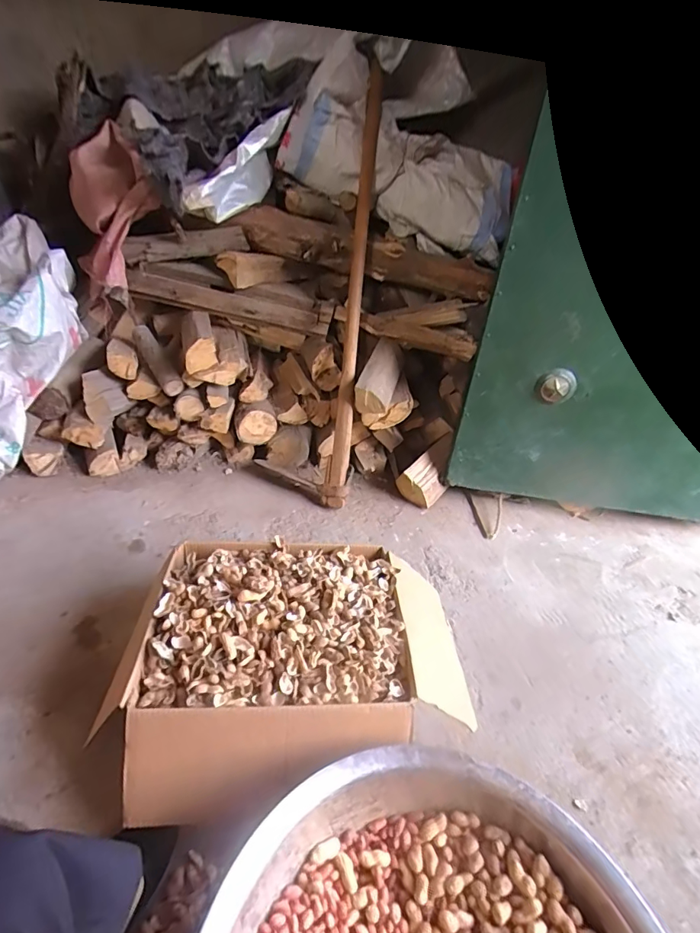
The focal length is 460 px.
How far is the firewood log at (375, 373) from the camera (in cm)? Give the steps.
Opposite edges: (391, 340), (365, 415)
Actual size ~ 19.5 cm
Size in pixels = sqrt((391 - 365)**2 + (415 - 340)**2) = 79 px
Depth = focal length * actual size / size in pixels = 460 * 19.5 / 79 = 113.5 cm
